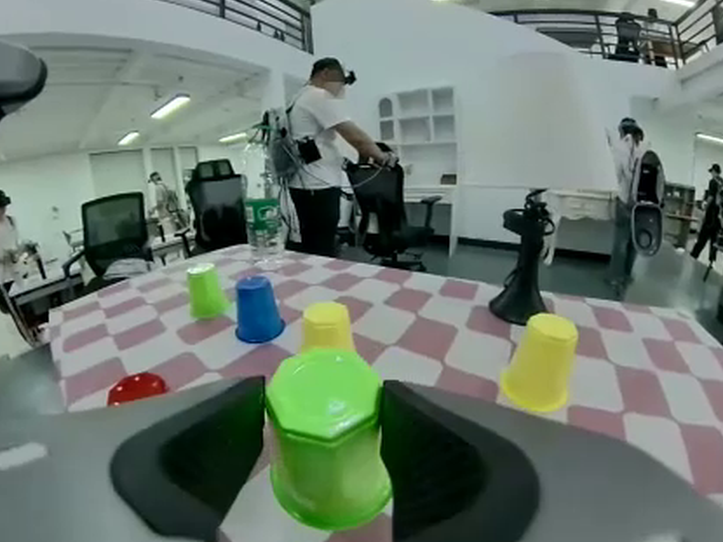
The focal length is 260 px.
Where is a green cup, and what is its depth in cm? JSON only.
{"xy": [331, 480], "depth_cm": 7.2}
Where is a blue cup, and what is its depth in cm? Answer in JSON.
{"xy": [256, 312], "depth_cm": 32.3}
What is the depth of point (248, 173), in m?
0.56
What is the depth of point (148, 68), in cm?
234.2
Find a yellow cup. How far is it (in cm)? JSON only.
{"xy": [326, 328], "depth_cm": 23.1}
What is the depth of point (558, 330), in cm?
17.9
